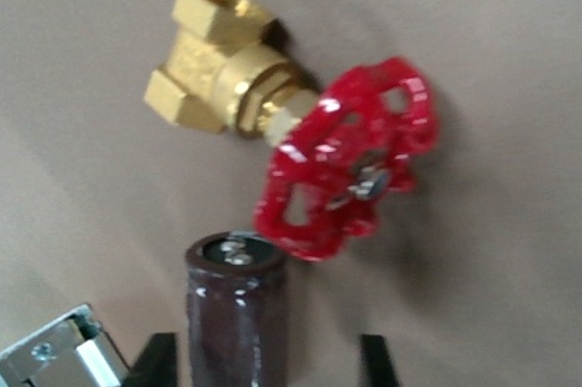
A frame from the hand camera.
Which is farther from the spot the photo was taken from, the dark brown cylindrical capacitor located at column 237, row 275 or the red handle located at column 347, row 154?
It would be the dark brown cylindrical capacitor.
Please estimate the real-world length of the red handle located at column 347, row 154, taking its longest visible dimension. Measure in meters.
Roughly 0.046 m.
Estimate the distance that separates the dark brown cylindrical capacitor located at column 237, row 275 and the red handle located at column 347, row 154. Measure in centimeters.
approx 5.6 cm
